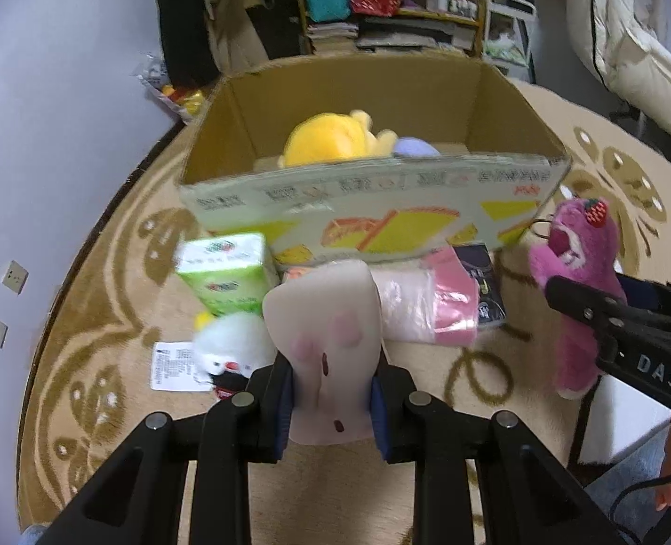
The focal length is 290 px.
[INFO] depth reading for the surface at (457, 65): 0.196 m
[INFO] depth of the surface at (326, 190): 0.147 m
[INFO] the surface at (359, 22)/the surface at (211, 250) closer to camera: The surface at (211, 250)
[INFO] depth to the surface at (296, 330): 0.099 m
